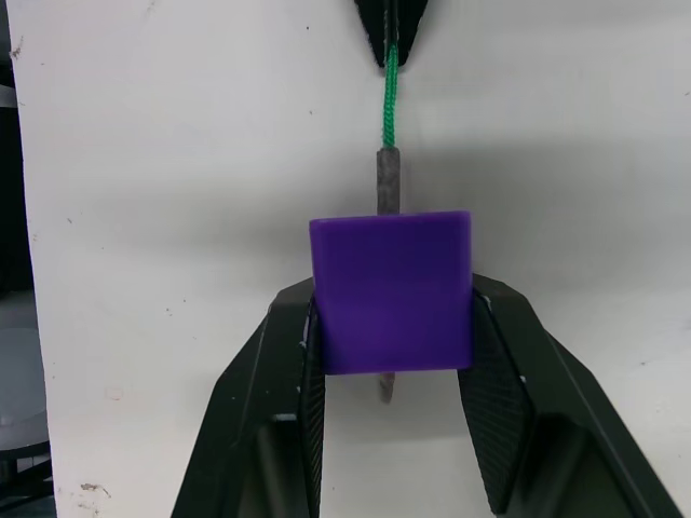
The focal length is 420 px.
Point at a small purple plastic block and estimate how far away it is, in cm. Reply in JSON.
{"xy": [392, 274], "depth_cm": 7.6}
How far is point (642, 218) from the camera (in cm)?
9.9
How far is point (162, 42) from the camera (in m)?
0.10
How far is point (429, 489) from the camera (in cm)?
7.8
